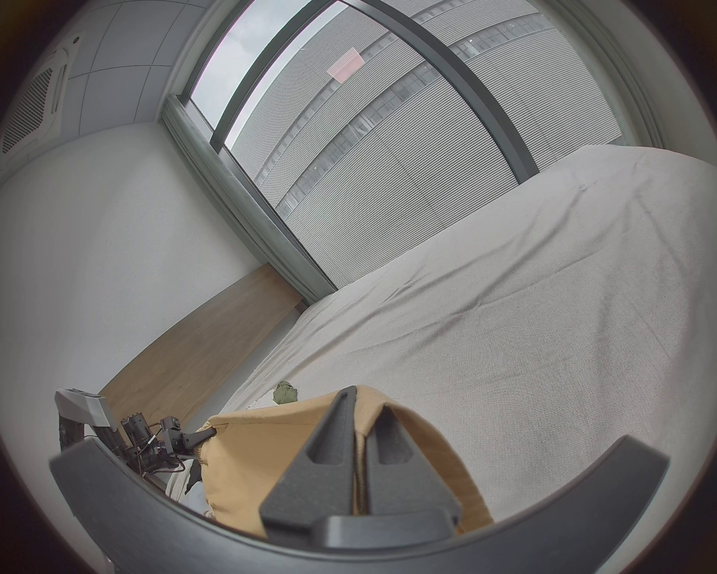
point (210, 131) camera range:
111.0 cm
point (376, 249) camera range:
118.0 cm
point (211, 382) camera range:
77.9 cm
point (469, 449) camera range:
14.5 cm
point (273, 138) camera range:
104.9 cm
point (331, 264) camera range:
135.2 cm
